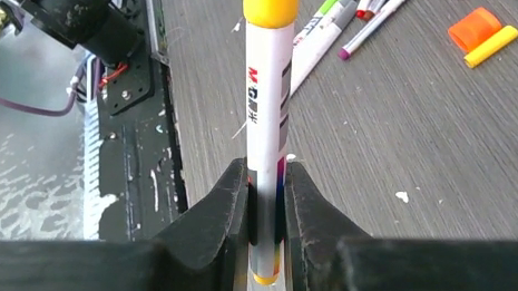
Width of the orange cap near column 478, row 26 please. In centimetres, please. 3.4 centimetres.
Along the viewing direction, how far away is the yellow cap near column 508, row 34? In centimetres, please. 33.1 centimetres.
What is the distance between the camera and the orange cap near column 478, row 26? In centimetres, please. 34.4 centimetres.
